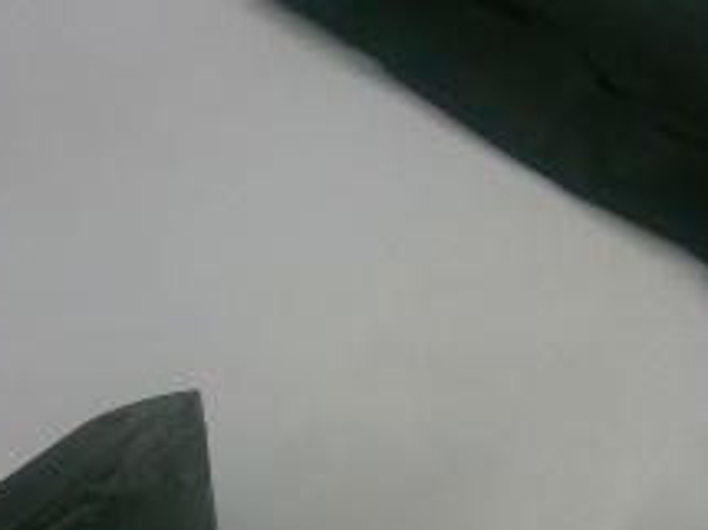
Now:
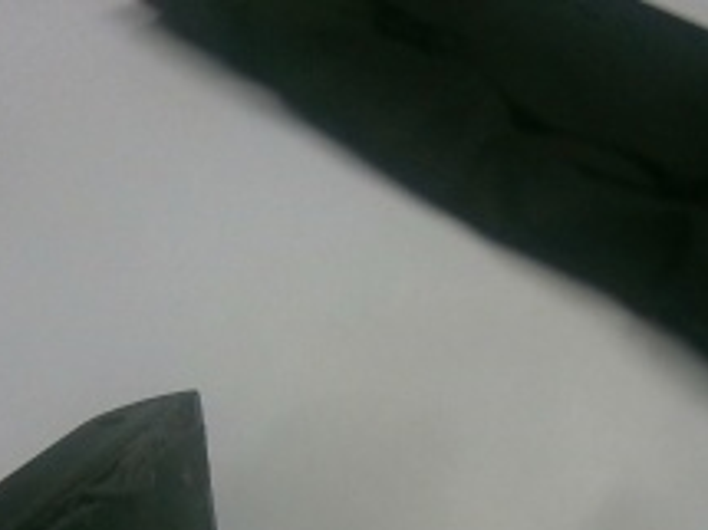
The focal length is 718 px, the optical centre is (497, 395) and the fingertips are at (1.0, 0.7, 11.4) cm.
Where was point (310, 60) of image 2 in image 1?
[410, 29]
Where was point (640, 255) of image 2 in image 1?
out of view
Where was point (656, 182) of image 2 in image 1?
out of view
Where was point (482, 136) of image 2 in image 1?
[570, 100]
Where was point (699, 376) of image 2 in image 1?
out of view
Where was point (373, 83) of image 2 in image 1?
[468, 51]
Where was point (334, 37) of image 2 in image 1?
[432, 9]
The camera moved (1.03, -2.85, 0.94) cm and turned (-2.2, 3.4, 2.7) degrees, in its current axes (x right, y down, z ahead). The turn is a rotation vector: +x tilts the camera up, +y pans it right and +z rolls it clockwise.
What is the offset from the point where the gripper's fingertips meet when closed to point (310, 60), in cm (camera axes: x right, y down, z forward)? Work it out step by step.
Match in image 1: (410, 29)
Lens distortion: small
With the camera's turn undone = (410, 29) rotated by (2.2, -3.4, -2.7) degrees = (346, -5)
Disparity in y = -5 − 60 = -65 px
Pixels from centre = -5 − 395 = -400 px
Depth = (focal length × move down − pixels from centre × move ahead) ÷ disparity = (718 × (-2.85) − (-400) × 0.94) ÷ (-65) = (-2046.3 − (-376)) ÷ (-65) = -1670.3 ÷ (-65) = 25.7 cm
Right of the camera = (x − centre x) × depth ÷ focal length = (310 − 497) × 25.7 ÷ 718 = -6.7 cm
Down from the camera = (y − centre y) × depth ÷ focal length = (60 − 395) × 25.7 ÷ 718 = -12.0 cm
From the fingertips = (right, down, depth) − fingertips = (-6.7, -12.0, 25.7) − (1.0, 0.7, 11.4) = (-7.7, -12.7, 14.3) cm
Between the fingers? no
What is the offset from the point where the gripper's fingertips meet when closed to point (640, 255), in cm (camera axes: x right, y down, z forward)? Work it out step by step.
Match in image 1: out of view, so can't triangulate
Estimated depth ≈ 22.1 cm
Right of the camera = (x − centre x) × depth ÷ focal length = (640 − 497) × 22.1 ÷ 718 = 4.4 cm
Down from the camera = (y − centre y) × depth ÷ focal length = (255 − 395) × 22.1 ÷ 718 = -4.3 cm
From the fingertips = (right, down, depth) − fingertips = (4.4, -4.3, 22.1) − (1.0, 0.7, 11.4) = (3.4, -5.0, 10.7) cm
Between the fingers? no
